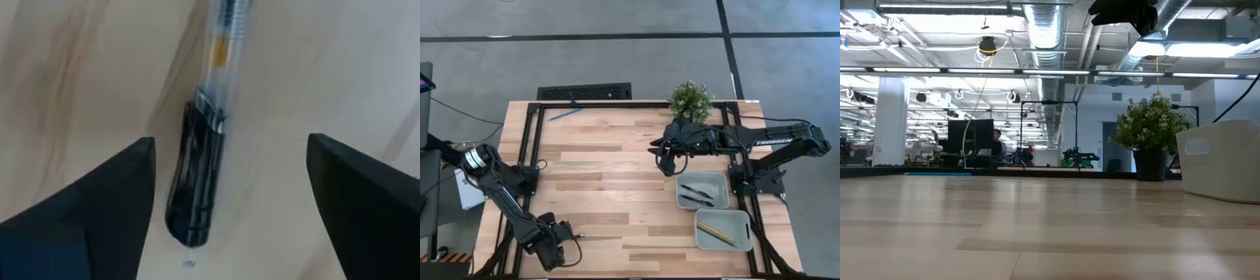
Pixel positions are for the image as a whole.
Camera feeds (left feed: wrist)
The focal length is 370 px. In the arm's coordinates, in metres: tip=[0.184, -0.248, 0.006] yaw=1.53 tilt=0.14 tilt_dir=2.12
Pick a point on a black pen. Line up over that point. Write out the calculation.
Black pen: at (215, 84)
Going straight down, the gripper lands at: (225, 141)
Offset right in the image ≈ -0.003 m
Offset up in the image ≈ 0.018 m
Image right, in the arm's axes = (cos(yaw), sin(yaw)) = (cos(1.53), sin(1.53)) = (0.041, 0.999)
Image up, in the arm's axes = (-sin(yaw), cos(yaw)) = (-0.999, 0.041)
Move = offset right × image right + offset up × image up = -0.003 × (0.041, 0.999) + 0.018 × (-0.999, 0.041) = (-0.018, -0.002) m
New position = tip + move = (0.184, -0.248) + (-0.018, -0.002) = (0.166, -0.250) m
Length of the move = √((-0.018)² + (-0.002)²) = 0.018 m
Lined up to begin with (within 0.02 m)? 0.018 < 0.02, so yes
